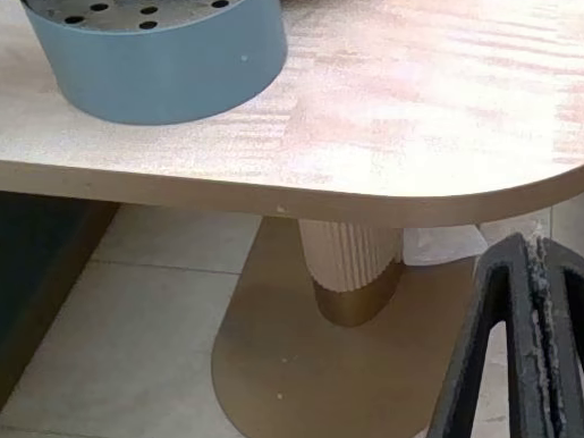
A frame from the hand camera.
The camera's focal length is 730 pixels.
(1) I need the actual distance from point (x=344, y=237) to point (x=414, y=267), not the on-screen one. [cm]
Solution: 25.2 cm
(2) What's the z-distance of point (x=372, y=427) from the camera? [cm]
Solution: 106.7 cm
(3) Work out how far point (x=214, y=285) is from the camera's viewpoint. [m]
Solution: 1.295 m
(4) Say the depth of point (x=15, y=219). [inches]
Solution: 44.7 in
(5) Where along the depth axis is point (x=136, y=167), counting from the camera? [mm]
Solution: 366 mm
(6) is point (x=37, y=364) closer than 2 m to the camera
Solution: yes
